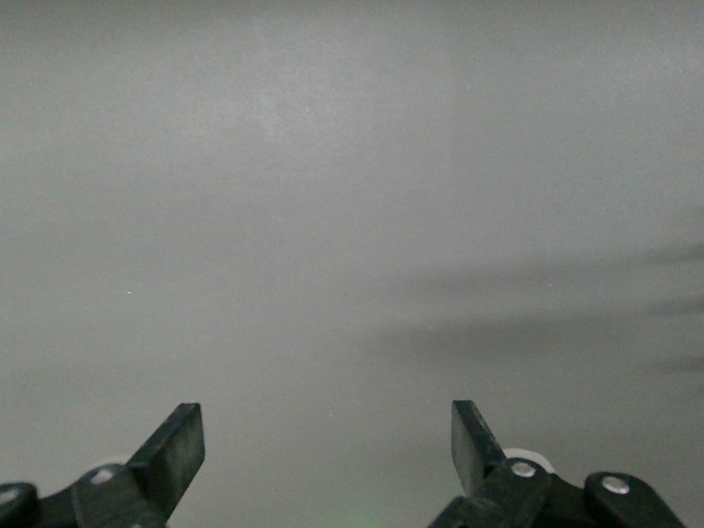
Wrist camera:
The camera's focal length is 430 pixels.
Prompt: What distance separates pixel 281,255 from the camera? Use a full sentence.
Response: Looking through the camera, pixel 281,255 is about 54.4 centimeters away.

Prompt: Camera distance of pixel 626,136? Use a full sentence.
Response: Pixel 626,136 is at a depth of 48.9 centimeters.

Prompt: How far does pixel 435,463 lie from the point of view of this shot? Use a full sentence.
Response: Along the camera's viewing axis, pixel 435,463 is 59.7 centimeters out.

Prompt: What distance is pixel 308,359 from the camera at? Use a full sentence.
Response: The z-distance from the camera to pixel 308,359 is 57.3 centimeters.

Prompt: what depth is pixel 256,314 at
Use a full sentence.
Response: The range from the camera to pixel 256,314 is 56.4 centimeters.

